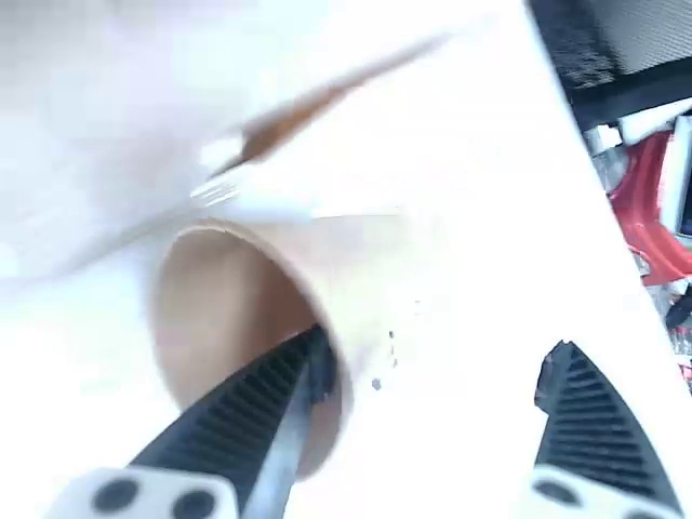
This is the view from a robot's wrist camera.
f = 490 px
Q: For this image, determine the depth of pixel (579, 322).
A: 0.331 m
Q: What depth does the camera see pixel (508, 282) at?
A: 0.296 m
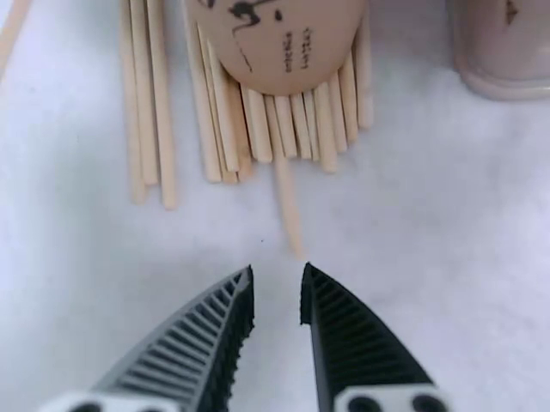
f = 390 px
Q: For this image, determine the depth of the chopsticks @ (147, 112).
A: 0.197 m
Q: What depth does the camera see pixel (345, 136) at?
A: 0.184 m
